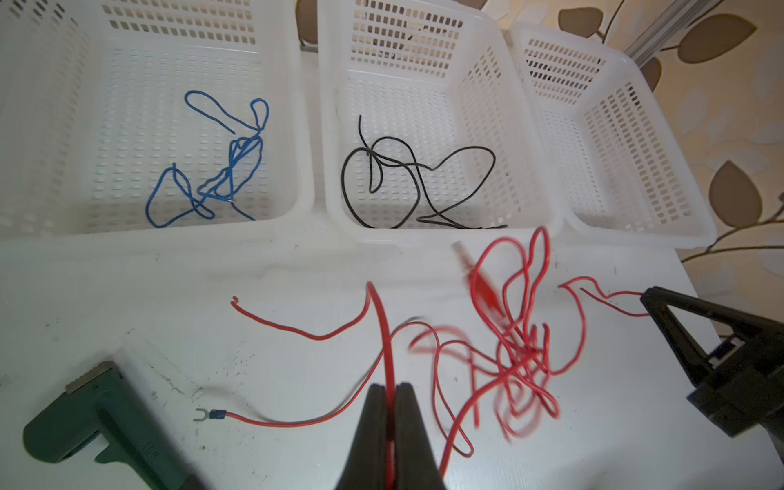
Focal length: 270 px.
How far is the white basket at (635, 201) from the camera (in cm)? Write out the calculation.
Actual size ≈ 35.0 cm
Edges: (559, 31), (649, 244)
Size in the image = √((649 - 559)² + (244 - 31)²) = 231 px
Distance from the camera = focal length × actual size / size in the image = 270 × 35.0 / 231 = 40.9 cm
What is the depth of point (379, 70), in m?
0.442
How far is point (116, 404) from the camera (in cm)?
22.5
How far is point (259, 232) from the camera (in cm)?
21.6
